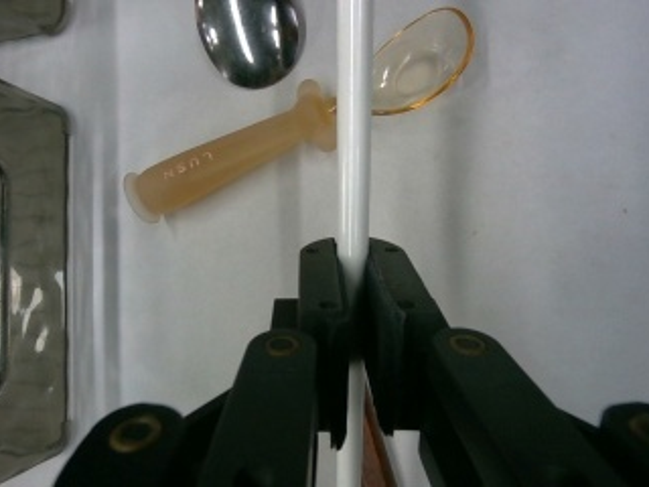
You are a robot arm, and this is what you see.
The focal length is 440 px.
Of the spot at pixel 512,374 and the spot at pixel 173,201, the camera is farther from the spot at pixel 173,201.
The vector from the spot at pixel 86,398 to the spot at pixel 94,153 has a length of ten centimetres.
From the lens, the spot at pixel 224,232 is about seventeen centimetres away.
